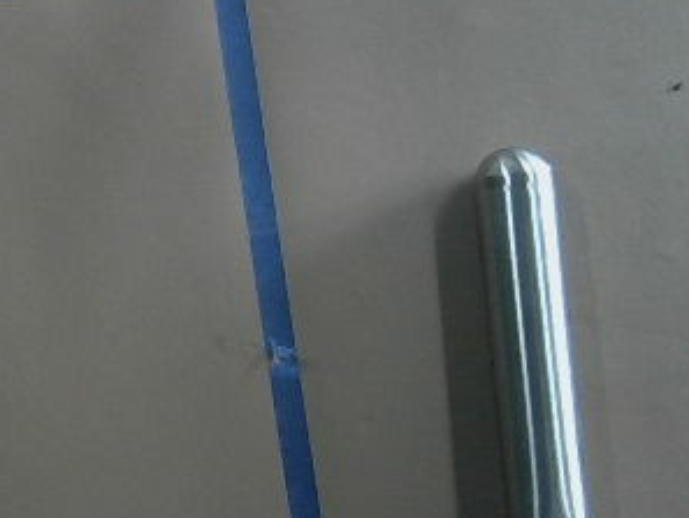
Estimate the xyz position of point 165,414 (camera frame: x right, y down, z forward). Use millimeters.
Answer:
(-58, 51, 347)

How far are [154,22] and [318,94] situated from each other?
58 mm

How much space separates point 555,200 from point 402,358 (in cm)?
7.0

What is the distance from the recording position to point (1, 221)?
339 mm

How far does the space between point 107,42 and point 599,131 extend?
0.160 m

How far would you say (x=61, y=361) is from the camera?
343mm

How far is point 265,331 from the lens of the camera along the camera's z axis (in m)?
0.349

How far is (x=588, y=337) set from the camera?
36.0 centimetres

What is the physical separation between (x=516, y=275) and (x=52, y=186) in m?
0.149

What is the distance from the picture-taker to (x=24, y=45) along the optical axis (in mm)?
338

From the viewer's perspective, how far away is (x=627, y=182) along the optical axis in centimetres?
35.9

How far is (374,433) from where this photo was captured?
1.162 ft

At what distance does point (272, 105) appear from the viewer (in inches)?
13.64

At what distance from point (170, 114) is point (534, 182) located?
4.56 inches

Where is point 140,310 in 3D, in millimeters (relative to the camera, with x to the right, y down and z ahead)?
(-66, 17, 345)

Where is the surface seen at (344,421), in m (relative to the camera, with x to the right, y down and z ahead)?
(0.000, 0.052, 0.353)

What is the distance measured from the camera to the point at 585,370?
36.0cm
